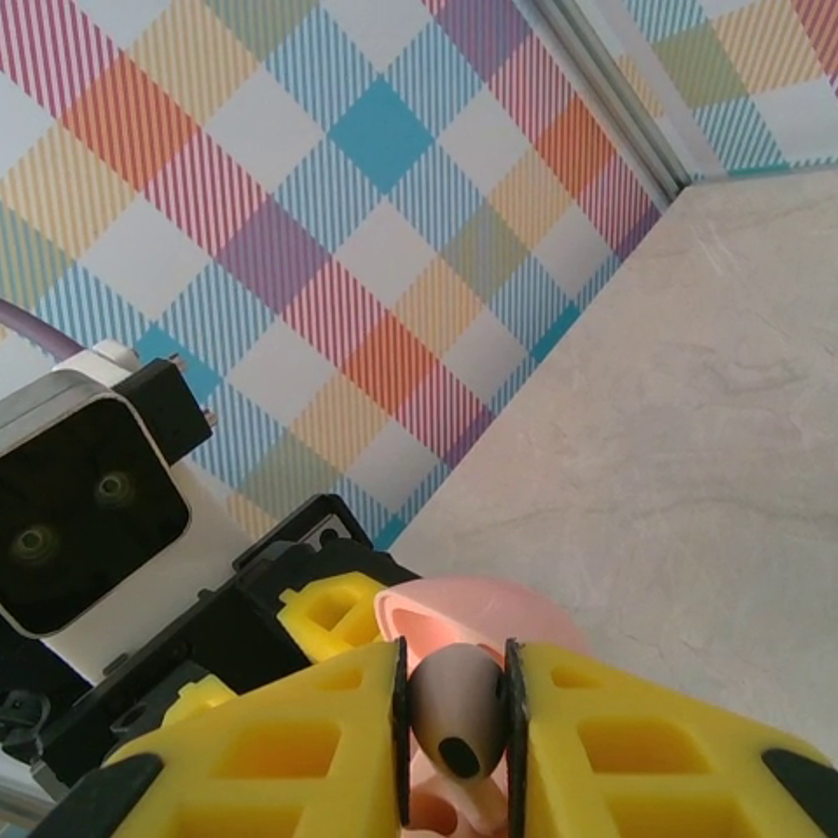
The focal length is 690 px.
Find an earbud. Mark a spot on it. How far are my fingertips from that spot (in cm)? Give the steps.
Where the fingertips would meet: at (458, 680), depth ≈ 9.3 cm
Earbud: at (458, 688), depth ≈ 8.4 cm
Ahead = object depth - fingertip depth = 8.4 - 9.3 = -0.9 cm
Right of the fingertips ≈ 0.0 cm
Down from the fingertips ≈ -0.2 cm
Distance = √(ahead² + right² + down²) = √((-0.9)² + 0.0² + (-0.2)²) = 0.9 cm
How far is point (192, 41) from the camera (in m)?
0.640
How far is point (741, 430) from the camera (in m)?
0.527
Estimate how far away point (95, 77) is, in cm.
61.4
